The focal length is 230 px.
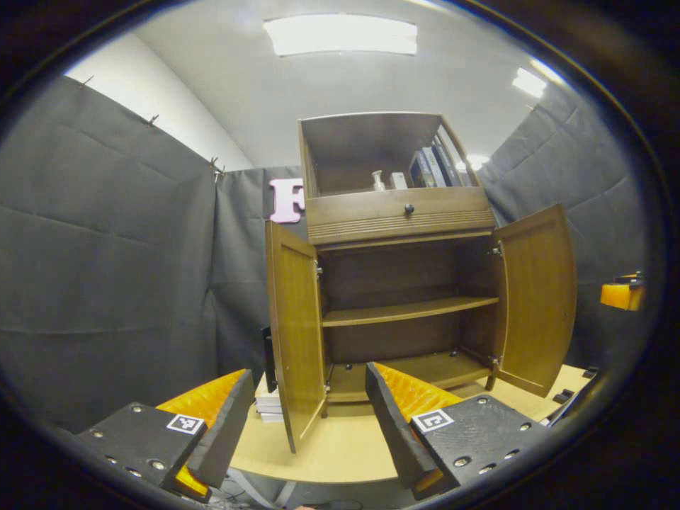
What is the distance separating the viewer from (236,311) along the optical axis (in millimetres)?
1144

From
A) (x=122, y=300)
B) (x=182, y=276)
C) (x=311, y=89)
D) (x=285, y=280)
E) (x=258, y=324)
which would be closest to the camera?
(x=285, y=280)

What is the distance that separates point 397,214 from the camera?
2.187 ft

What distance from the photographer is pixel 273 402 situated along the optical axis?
0.592m

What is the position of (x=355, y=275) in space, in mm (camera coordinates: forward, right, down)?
(985, 68, 103)

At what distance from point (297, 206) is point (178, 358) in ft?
3.953

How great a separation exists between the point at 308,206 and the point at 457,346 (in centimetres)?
98.9

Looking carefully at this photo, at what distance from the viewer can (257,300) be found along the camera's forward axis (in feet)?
3.910

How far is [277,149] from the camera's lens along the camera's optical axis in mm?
2733

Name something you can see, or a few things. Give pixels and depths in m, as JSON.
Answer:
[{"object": "cabinet", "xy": [399, 213], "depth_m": 0.667}]

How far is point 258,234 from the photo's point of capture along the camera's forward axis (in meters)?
1.315

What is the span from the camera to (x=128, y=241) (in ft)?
2.059

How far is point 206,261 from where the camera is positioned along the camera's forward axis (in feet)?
3.697

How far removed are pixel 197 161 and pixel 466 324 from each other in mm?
1921

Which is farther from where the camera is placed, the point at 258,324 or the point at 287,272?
the point at 258,324

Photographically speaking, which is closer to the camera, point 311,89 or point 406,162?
point 406,162

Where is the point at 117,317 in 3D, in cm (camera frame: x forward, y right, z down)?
(49.8, -80.9, 26.7)

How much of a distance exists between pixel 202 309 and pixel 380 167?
1.267 m
